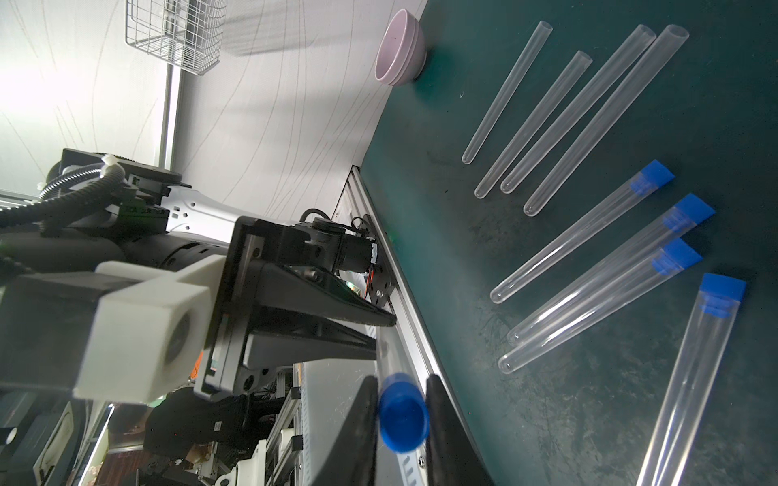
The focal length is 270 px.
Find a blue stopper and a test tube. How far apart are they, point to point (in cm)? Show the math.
Blue stopper: at (403, 414), depth: about 7.6 cm
Test tube: at (544, 27), depth: about 28.7 cm
Gap across the image: about 29.4 cm
Depth gap = 28.7 - 7.6 = 21.1 cm
Straight-line distance = sqrt(gap across the image^2 + depth gap^2) = sqrt(29.4^2 + 21.1^2) = 36.2 cm
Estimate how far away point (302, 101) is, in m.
0.600
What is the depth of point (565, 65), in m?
0.262
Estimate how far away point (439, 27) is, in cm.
48.9
